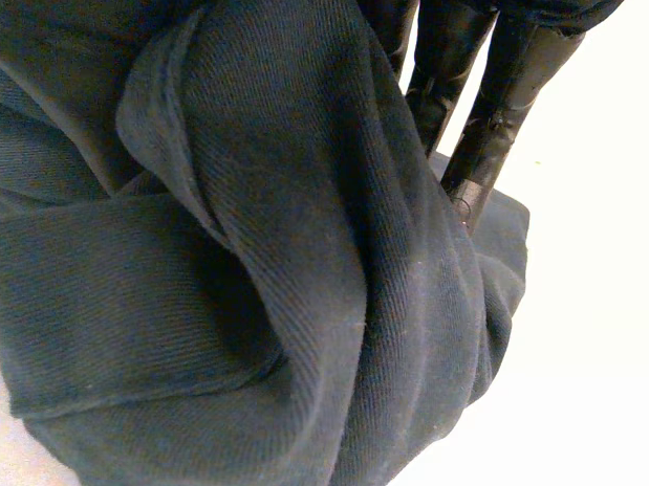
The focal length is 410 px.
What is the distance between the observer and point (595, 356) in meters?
0.532

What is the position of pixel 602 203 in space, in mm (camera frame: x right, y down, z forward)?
(351, -50, 520)

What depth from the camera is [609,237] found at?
519 millimetres

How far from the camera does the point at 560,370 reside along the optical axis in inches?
21.52

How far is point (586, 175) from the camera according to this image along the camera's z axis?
527 mm

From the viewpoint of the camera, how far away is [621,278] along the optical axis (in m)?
0.516

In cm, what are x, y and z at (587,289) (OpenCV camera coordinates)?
(34.0, 6.0, 53.3)

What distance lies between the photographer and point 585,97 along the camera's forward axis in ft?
1.716

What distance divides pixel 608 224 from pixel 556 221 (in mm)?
58

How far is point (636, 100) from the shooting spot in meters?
0.500

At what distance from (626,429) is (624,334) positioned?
0.398 ft

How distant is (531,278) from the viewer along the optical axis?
0.562 m

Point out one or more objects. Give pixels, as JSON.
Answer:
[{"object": "cloth", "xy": [250, 255]}]

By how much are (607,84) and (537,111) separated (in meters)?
0.081

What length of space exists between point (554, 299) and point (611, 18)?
0.358 metres
